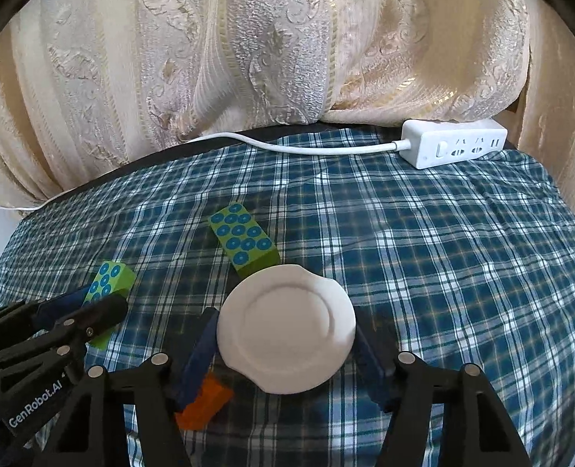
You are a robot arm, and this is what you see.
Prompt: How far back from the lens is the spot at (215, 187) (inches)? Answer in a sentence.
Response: In camera coordinates, the spot at (215, 187) has a depth of 9.0 inches.

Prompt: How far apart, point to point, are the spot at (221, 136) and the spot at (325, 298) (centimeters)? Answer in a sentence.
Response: The 3D distance between the spot at (221, 136) and the spot at (325, 298) comes to 28.2 centimeters.

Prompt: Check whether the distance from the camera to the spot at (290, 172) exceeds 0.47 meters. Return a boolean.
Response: false

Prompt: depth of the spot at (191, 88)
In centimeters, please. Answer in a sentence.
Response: The spot at (191, 88) lies at roughly 24.5 centimeters from the camera.

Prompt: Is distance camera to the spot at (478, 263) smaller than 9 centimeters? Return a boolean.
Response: false

